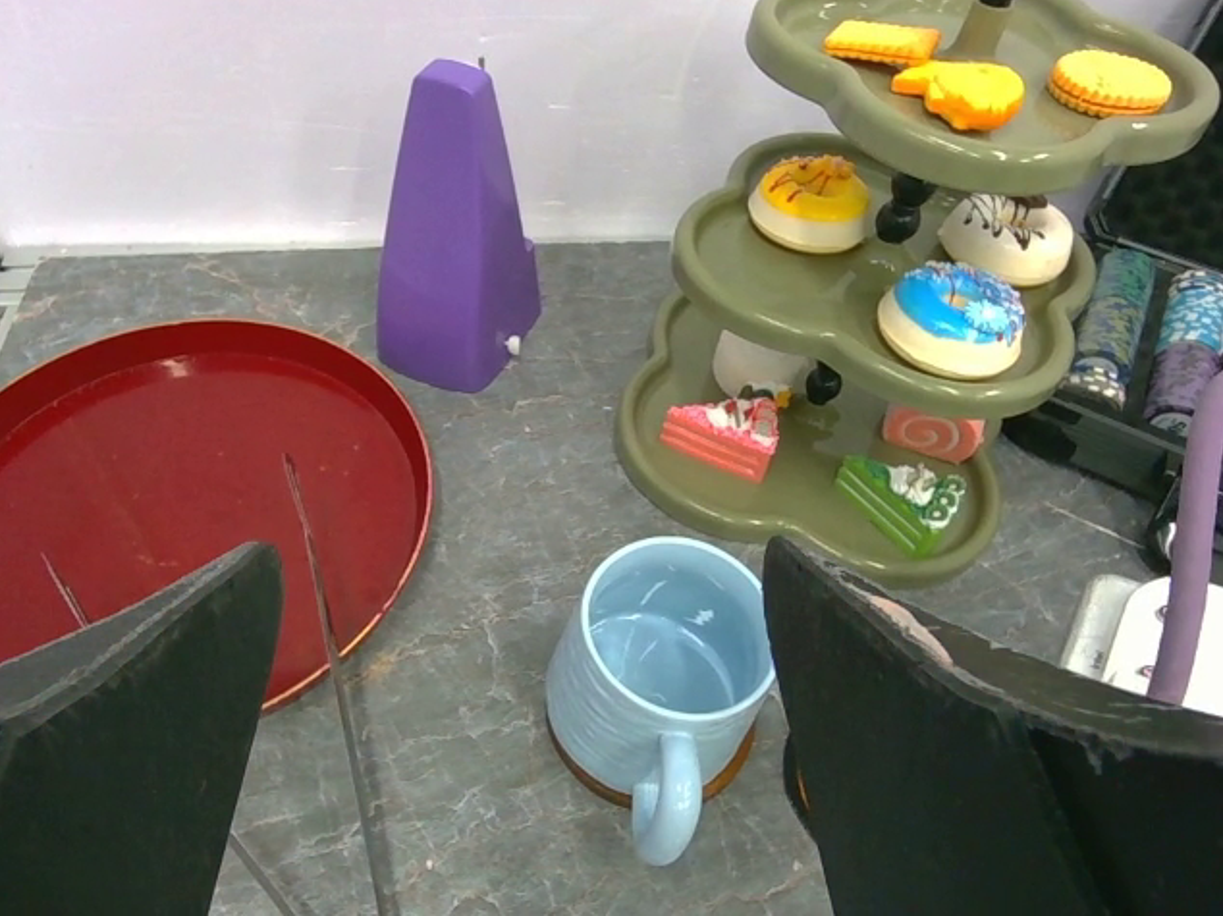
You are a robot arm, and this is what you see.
Prompt: Can you confirm whether the blue mug seen at (662, 660) is wider than 18 cm? Return a boolean.
Response: false

Prompt: where is the brown coaster seen at (604, 791) relative to the blue mug seen at (662, 660) in camera left/right, up/down, forward/back terms? I need it in centimeters.
Response: 3.4 cm to the left, 5.4 cm down and 4.1 cm back

